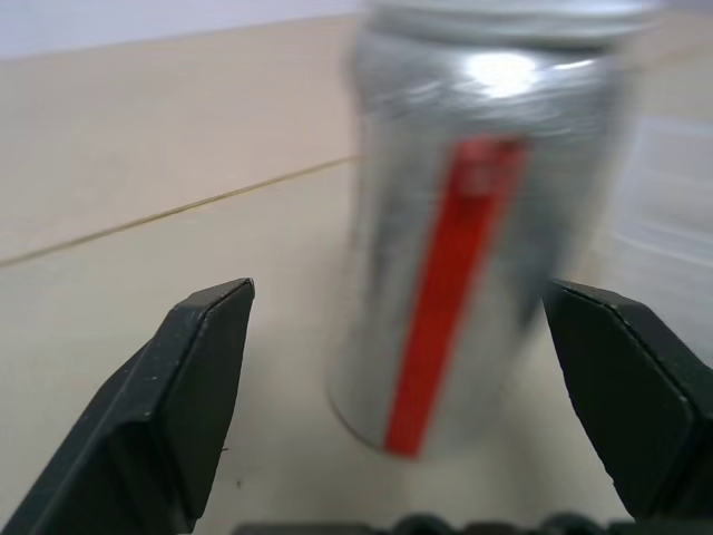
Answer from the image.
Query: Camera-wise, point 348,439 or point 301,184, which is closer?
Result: point 348,439
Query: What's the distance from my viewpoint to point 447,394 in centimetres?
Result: 11.4 cm
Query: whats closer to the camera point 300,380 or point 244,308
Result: point 244,308
